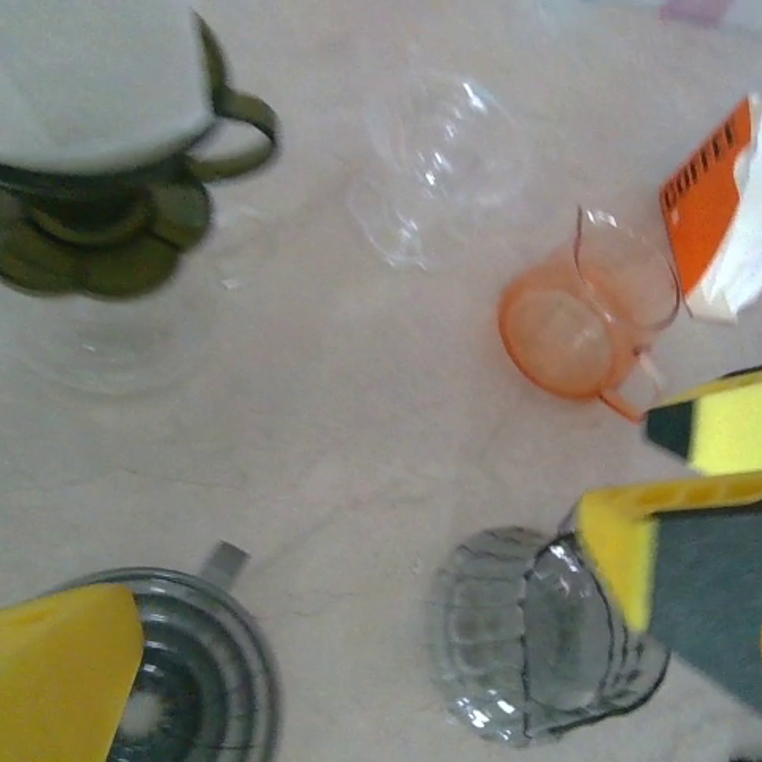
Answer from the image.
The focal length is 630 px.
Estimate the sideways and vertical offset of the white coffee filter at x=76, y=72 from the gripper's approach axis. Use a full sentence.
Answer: The sideways and vertical offset from the gripper's axis to the white coffee filter at x=76, y=72 is 11.8 cm left and 7.5 cm up.
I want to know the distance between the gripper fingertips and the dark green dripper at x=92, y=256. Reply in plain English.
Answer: Distance from the fingertips to the dark green dripper at x=92, y=256: 23.1 cm.
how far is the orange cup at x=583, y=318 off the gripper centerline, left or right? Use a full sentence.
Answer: The lateral shift required before the jaws line up with the orange cup at x=583, y=318 is 10.2 cm right.
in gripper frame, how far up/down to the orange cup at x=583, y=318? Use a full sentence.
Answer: The TCP, moving up or down in gripper coordinates to center on the orange cup at x=583, y=318, needs to go 8.7 cm down.
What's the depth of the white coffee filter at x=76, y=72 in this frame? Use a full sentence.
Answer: The white coffee filter at x=76, y=72 appears at a camera distance of 19.6 cm.
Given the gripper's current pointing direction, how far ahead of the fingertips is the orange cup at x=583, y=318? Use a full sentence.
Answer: The approach depth from the fingertips to the orange cup at x=583, y=318 is about 36.8 cm.
